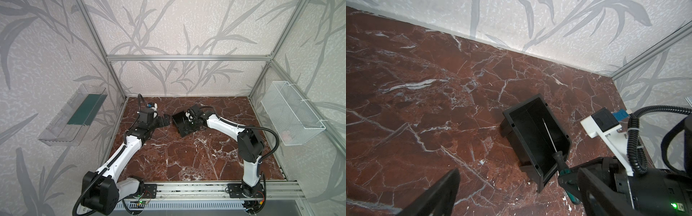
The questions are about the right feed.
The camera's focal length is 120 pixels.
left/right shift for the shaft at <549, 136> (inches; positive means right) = +3.6
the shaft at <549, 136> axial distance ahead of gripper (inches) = 8.1
